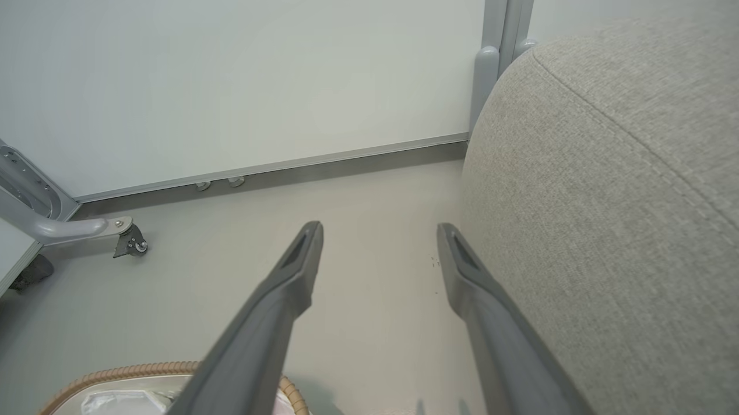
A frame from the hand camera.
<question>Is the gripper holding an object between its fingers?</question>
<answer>No, there is nothing held between the gripper's fingers.</answer>
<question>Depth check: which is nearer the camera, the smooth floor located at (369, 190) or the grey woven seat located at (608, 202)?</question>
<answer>the grey woven seat</answer>
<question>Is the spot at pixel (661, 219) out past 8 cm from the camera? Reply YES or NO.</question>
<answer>YES</answer>
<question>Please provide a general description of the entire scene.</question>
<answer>The photo looks down past two grey gripper fingers at a smooth, pale floor. White panels with grey metal frames stand along the back, with a caster visible at the left, while a large piece of grey upholstered furniture fills the right side. At the lower left, part of a container with a tan woven rim holds some whitish material.</answer>
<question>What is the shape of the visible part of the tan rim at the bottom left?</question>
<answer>A curved arc.</answer>
